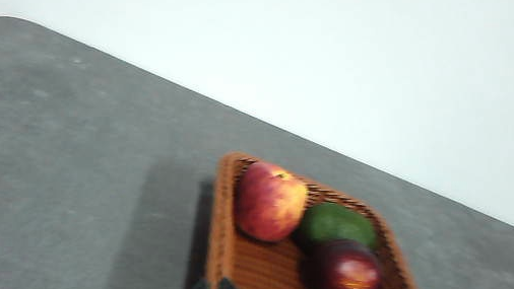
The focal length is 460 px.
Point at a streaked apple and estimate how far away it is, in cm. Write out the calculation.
Pixel: (270, 202)
Edges: (252, 237), (284, 169)
Size in pixels = sqrt((284 - 252)^2 + (237 - 169)^2) = 75 px
Physical size ≈ 7.4 cm
Distance = focal length * physical size / size in pixels = 460 * 7.4 / 75 = 45.4 cm
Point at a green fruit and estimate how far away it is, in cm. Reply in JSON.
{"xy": [339, 225], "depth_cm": 45.3}
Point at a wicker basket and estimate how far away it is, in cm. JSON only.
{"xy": [222, 243], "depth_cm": 35.0}
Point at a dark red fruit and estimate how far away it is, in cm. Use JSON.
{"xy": [348, 276], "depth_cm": 39.4}
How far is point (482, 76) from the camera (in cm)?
73.9
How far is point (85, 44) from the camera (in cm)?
71.8
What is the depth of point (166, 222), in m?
0.436
